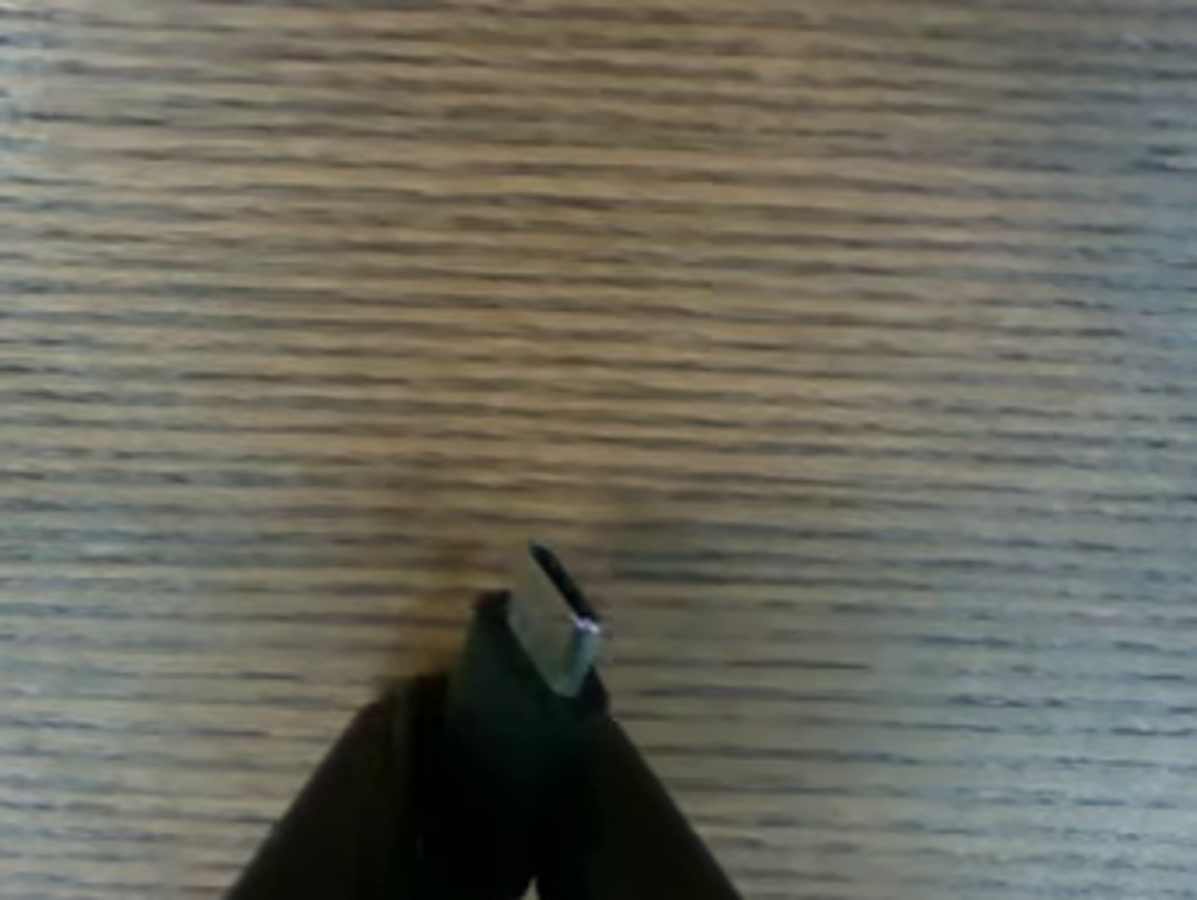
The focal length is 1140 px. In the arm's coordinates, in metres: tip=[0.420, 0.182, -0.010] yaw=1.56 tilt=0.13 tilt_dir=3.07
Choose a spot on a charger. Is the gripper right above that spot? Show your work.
Charger: pixel (554, 639)
Going straight down, the gripper lands at: (486, 757)
Gap right in the picture: about 0.005 m
Gap up in the picture: about 0.015 m
Picture right, in the arm's axes = (cos(yaw), sin(yaw)) = (cos(1.56), sin(1.56)) = (0.011, 1.000)
Picture up, in the arm's axes = (-sin(yaw), cos(yaw)) = (-1.000, 0.011)
Move = gap right * picture right + gap up * picture up = 0.005 * (0.011, 1.000) + 0.015 * (-1.000, 0.011) = (-0.015, 0.005) m
Target = tip + move = (0.420, 0.182) + (-0.015, 0.005) = (0.405, 0.187) m
Length of the move = sqrt((-0.015)^2 + 0.005^2) = 0.016 m
Lined up (within 0.02 m)? 0.016 < 0.02, so yes
